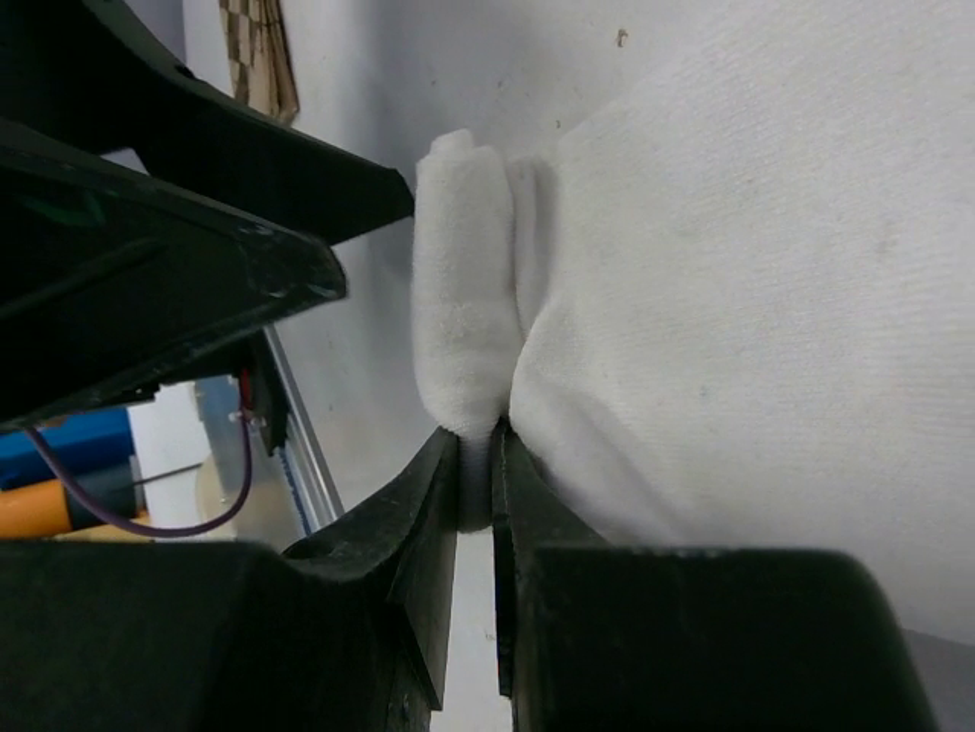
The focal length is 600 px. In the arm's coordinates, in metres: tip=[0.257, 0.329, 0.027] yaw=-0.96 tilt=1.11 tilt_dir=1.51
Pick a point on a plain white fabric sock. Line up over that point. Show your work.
Plain white fabric sock: at (736, 258)
Where the gripper would land: (524, 425)
Gap right in the picture ≈ 0.057 m
Gap up in the picture ≈ 0.049 m
Picture right, in the arm's axes = (cos(yaw), sin(yaw)) = (cos(-0.96), sin(-0.96)) = (0.574, -0.819)
Picture up, in the arm's axes = (-sin(yaw), cos(yaw)) = (0.819, 0.574)
Move = gap right × picture right + gap up × picture up = 0.057 × (0.574, -0.819) + 0.049 × (0.819, 0.574) = (0.073, -0.019) m
Goal = tip + move = (0.257, 0.329) + (0.073, -0.019) = (0.330, 0.310) m
Length of the move = √(0.073² + (-0.019)²) = 0.075 m
Already lined up (within 0.02 m)? 0.075 ≥ 0.02, so no
